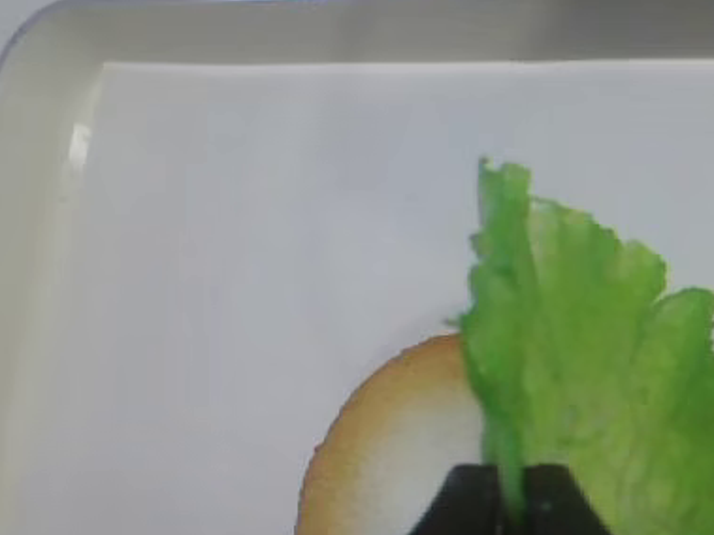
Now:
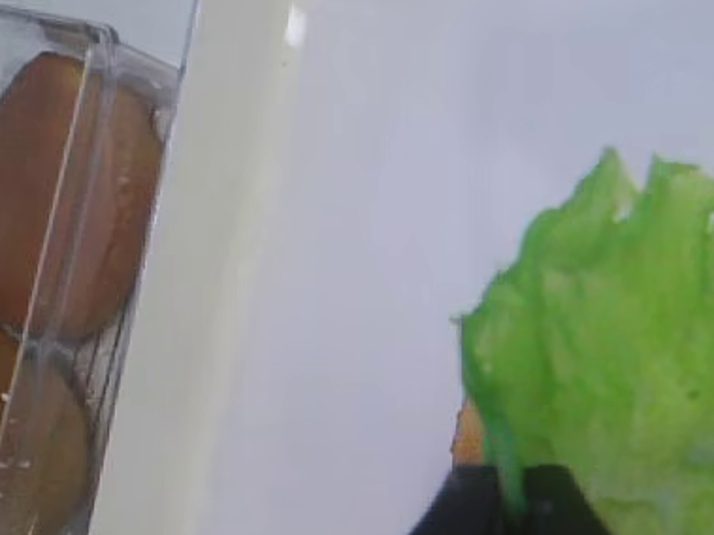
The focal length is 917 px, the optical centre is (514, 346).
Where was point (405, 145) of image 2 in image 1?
[183, 268]
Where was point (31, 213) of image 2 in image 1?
out of view
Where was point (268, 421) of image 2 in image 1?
[59, 529]
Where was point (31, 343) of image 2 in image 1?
out of view
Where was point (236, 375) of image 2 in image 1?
[25, 489]
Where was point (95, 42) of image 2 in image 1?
out of view
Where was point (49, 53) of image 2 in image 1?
out of view
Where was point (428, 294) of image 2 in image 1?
[210, 397]
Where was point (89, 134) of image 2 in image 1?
out of view
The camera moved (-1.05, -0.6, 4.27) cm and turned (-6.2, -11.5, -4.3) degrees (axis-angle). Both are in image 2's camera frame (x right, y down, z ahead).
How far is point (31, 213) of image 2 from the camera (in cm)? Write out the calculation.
In image 1: out of view, so can't triangulate
Depth by eye ~ 31.0 cm
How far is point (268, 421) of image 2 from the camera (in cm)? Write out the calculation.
In image 1: (59, 529)
Lens distortion: small
Without the rotation = (59, 529) rotated by (6.2, 11.5, 4.3) degrees = (267, 393)
Shift in y = 393 - 421 = -28 px
Pixels from centre = 393 - 346 = 47 px
Depth = (focal length * move down - pixels from centre * move ahead) / shift = (917 * (-0.6) - 47 * 4.27) / (-28) = (-550.2 - 200.69) / (-28) = -750.89 / (-28) = 26.8 cm
